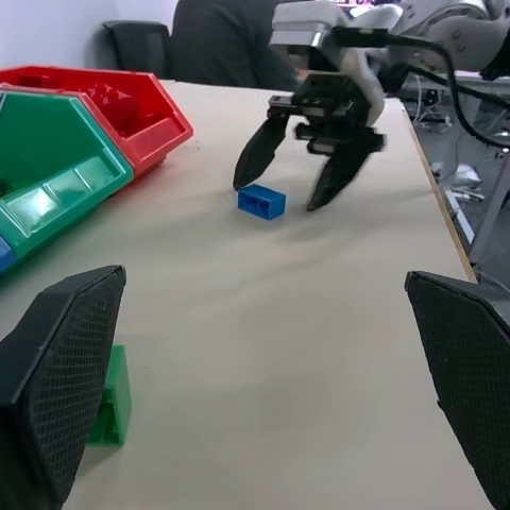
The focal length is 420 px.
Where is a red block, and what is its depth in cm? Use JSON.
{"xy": [130, 103], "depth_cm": 36.8}
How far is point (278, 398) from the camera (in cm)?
17.0
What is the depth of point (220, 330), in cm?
20.5
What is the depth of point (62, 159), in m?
0.303
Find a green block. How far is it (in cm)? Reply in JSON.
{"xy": [108, 429], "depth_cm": 15.2}
